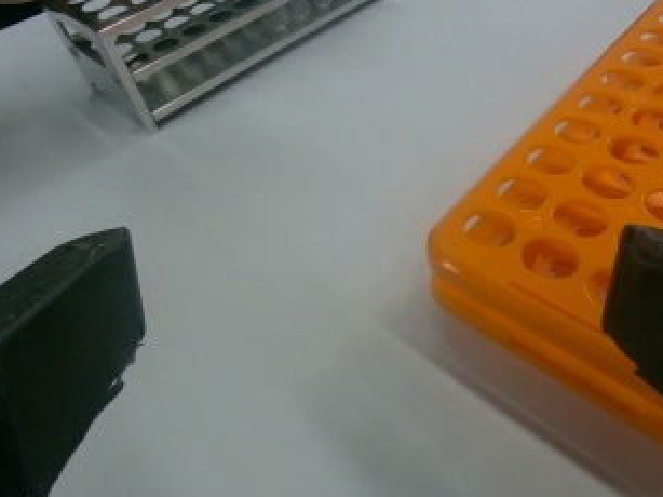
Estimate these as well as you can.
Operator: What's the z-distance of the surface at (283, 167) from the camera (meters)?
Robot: 0.281
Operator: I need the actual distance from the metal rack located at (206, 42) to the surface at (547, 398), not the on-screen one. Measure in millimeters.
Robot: 296
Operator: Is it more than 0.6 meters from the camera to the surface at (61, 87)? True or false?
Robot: False
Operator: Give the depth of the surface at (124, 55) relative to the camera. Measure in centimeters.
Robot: 29.6
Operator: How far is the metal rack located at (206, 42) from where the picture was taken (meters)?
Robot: 0.319
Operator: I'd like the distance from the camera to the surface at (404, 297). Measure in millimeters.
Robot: 210
